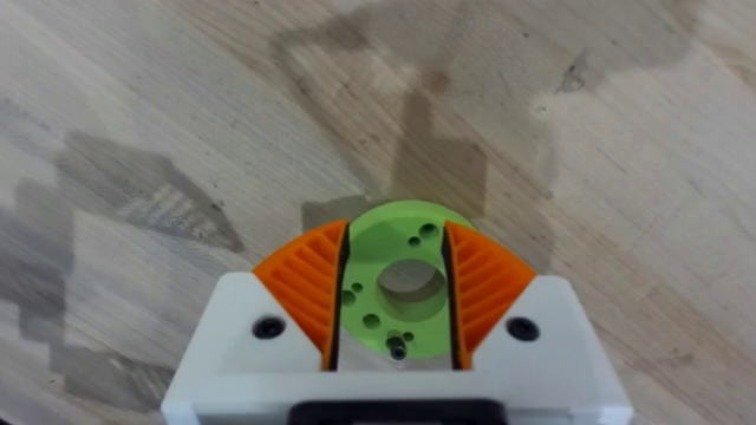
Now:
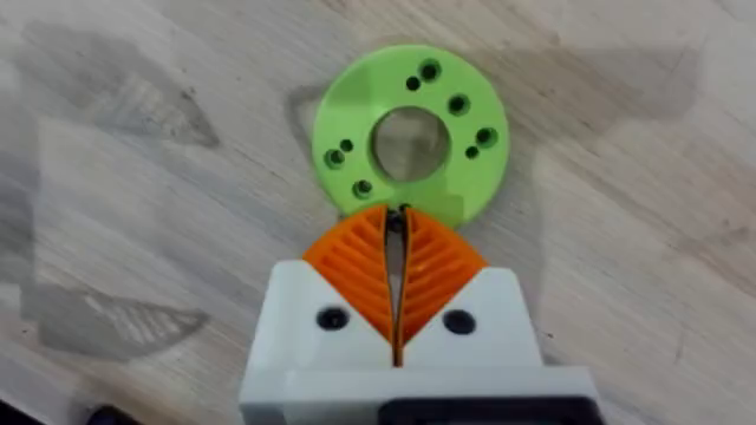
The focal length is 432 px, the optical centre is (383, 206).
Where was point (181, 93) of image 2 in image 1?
[211, 204]
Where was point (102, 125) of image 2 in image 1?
[135, 223]
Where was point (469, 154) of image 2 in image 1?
hidden
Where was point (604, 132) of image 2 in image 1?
[582, 273]
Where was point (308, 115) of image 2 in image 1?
hidden
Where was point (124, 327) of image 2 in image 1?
[145, 386]
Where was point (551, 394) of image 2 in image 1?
on the gripper
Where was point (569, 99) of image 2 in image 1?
[556, 245]
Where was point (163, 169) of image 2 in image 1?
[190, 264]
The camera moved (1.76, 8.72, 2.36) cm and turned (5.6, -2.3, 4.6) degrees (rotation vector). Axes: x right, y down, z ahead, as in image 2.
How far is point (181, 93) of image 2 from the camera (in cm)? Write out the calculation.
In image 1: (211, 204)
Lens distortion: small
With the camera's turn undone = (211, 204) rotated by (-5.6, 2.3, -4.6) degrees = (232, 259)
Parallax in y = 259 − 93 = 166 px
Pixels from centre = 259 − 206 = 53 px
Depth = (focal length × move down − pixels from centre × move ahead) / parallax = (432 × 8.72 − 53 × 2.36) / 166 = (3767.04 − 125.08) / 166 = 3641.96 / 166 = 21.9 cm
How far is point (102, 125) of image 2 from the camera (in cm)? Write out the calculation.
In image 1: (135, 223)
Lens distortion: small
With the camera's turn undone = (135, 223) rotated by (-5.6, 2.3, -4.6) degrees = (159, 284)
Parallax in y = 284 − 125 = 159 px
Pixels from centre = 284 − 206 = 78 px
Depth = (focal length × move down − pixels from centre × move ahead) / parallax = (432 × 8.72 − 78 × 2.36) / 159 = (3767.04 − 184.08) / 159 = 3582.96 / 159 = 22.5 cm
